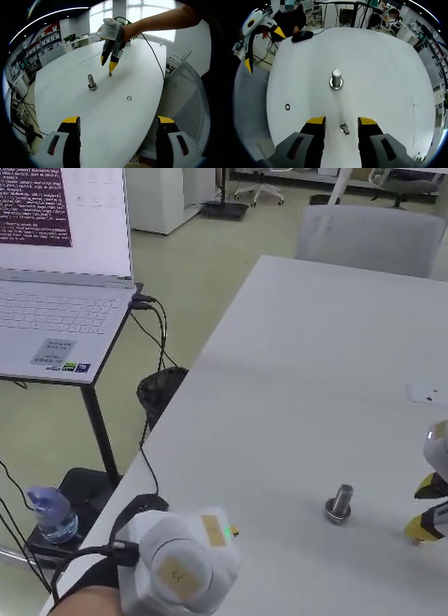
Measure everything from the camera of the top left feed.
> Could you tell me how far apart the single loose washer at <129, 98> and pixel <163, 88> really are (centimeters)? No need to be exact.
about 20 centimeters
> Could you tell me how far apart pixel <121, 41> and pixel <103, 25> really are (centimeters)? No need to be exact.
about 8 centimeters
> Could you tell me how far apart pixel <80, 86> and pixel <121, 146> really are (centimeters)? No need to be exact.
about 29 centimeters
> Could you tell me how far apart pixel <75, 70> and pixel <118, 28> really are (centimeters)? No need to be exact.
about 37 centimeters
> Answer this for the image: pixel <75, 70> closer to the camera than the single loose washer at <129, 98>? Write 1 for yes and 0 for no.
0
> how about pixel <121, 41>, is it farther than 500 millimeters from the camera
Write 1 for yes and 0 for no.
0
